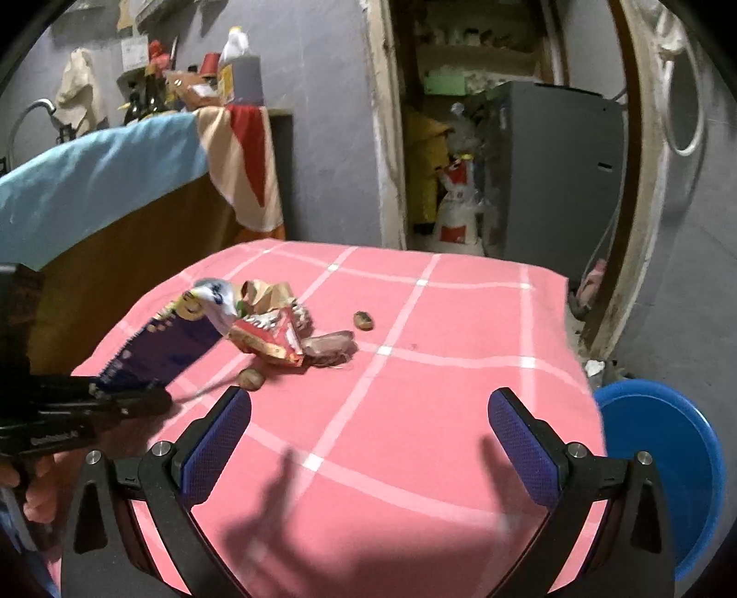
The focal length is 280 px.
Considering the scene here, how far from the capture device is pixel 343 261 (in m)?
0.340

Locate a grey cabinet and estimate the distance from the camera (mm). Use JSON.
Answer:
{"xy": [558, 169], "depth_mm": 739}

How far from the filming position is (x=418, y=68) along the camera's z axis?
1.261 metres

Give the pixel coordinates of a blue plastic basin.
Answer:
(663, 479)

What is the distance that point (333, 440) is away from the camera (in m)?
0.147

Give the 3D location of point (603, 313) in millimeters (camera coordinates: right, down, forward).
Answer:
(760, 20, 671)

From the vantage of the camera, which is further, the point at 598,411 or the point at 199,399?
the point at 199,399

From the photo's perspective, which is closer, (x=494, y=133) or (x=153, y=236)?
(x=153, y=236)

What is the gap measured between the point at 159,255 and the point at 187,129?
0.205 m

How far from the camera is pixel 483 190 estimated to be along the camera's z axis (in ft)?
4.409

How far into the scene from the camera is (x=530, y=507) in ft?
0.308

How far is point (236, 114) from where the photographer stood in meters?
0.399

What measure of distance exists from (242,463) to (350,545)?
0.077 m

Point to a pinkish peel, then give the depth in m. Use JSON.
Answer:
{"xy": [330, 347], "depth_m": 0.198}

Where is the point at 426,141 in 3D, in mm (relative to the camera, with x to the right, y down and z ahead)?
(325, -887, 1308)

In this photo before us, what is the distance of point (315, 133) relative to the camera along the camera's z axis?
0.595 metres

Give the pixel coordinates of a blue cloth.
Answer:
(101, 169)

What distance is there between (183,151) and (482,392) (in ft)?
1.593

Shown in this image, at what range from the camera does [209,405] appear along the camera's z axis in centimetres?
17.0

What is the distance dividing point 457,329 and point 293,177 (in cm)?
64.2

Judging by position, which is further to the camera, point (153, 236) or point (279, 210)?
point (279, 210)
